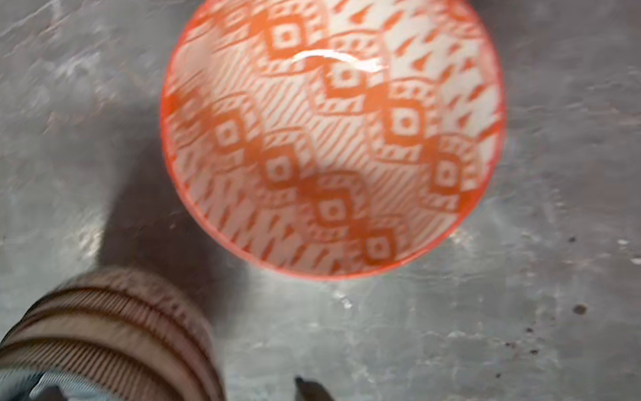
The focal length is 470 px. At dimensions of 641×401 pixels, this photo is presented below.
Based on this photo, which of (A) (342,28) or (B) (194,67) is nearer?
(B) (194,67)

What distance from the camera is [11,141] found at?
232mm

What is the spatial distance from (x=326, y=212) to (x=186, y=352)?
0.274 ft

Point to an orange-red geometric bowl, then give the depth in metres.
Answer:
[330,109], 0.221 metres

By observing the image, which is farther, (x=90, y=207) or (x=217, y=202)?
(x=90, y=207)

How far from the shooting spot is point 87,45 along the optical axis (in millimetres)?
212

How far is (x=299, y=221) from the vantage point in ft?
0.708

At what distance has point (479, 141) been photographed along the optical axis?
184 mm

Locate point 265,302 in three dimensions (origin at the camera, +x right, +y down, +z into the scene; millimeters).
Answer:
(-33, 53, 274)

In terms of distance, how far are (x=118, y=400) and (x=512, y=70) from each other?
202 mm

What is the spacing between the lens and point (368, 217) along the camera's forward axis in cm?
21.3

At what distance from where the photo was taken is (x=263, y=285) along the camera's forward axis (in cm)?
27.0

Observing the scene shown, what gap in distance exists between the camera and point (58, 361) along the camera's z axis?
160 millimetres

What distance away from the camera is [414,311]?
275mm

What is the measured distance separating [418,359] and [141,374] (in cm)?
16.2

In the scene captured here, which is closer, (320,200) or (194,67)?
(194,67)

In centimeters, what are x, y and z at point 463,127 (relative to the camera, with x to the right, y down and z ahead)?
(4.8, -2.6, 19.0)
